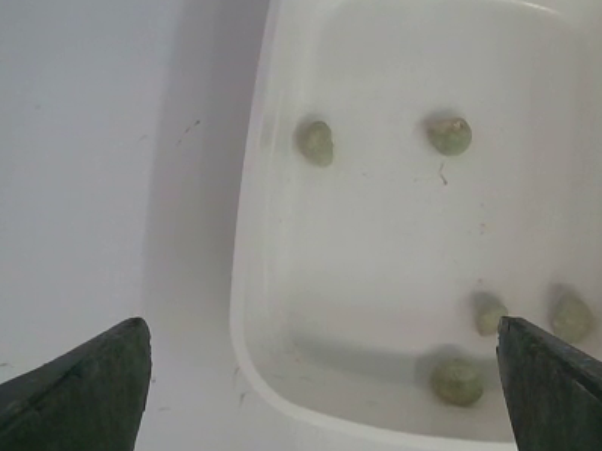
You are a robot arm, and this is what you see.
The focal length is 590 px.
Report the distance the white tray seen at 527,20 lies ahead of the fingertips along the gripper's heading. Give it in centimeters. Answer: Approx. 36.2 centimeters
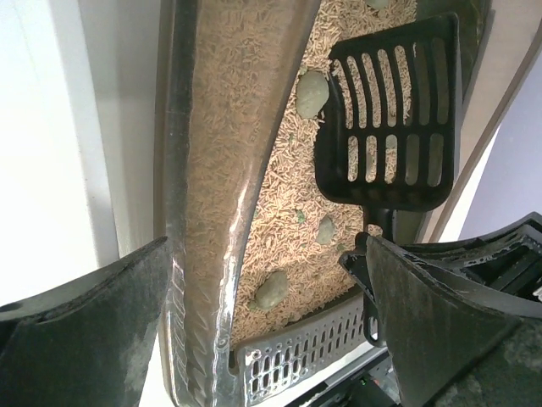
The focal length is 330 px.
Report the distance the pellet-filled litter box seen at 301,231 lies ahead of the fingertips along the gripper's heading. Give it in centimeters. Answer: Approx. 7.8 centimeters
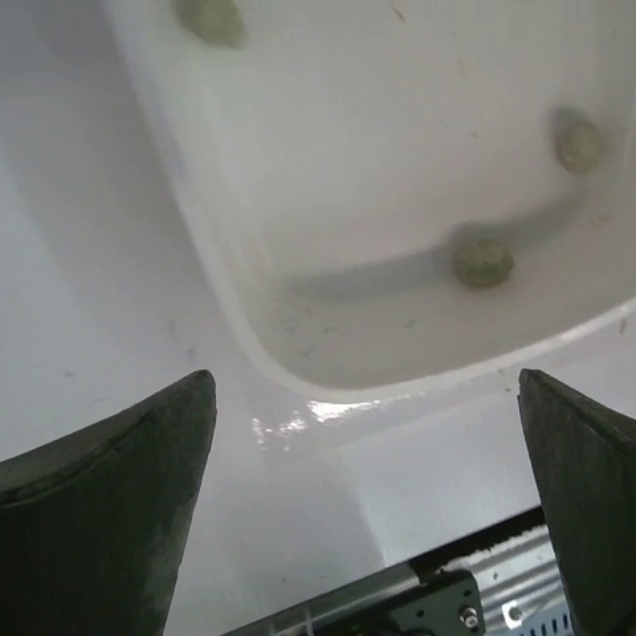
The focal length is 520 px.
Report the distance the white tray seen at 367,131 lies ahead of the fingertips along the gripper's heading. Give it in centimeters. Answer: Approx. 19.0 centimeters
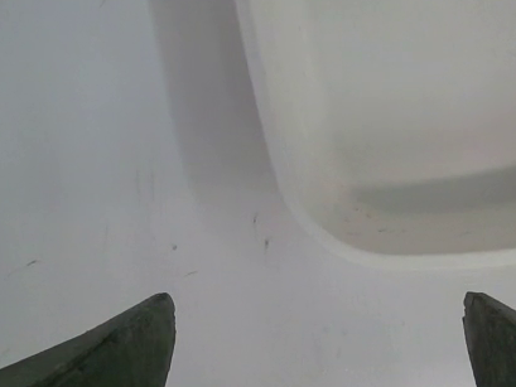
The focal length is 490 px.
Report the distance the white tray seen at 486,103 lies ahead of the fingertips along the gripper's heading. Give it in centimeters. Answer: Approx. 18.8 centimeters
